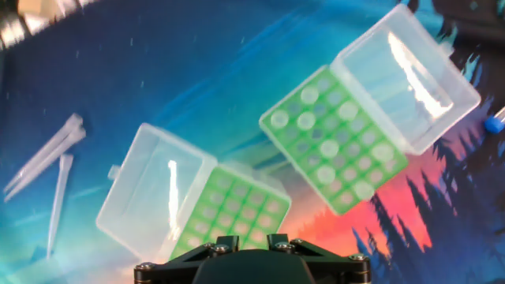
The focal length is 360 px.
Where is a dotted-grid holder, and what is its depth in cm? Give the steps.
Pixel: (318, 125)
Endpoints: (290, 93), (374, 190)
Apparent size = sqrt((374 - 290)^2 + (190 - 93)^2) = 128 px
Real size: about 11.8 cm
Depth = focal length * real size / apparent size = 360 * 11.8 / 128 = 33.2 cm
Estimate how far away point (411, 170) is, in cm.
46.2
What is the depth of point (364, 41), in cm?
45.3
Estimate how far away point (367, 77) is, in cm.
45.6
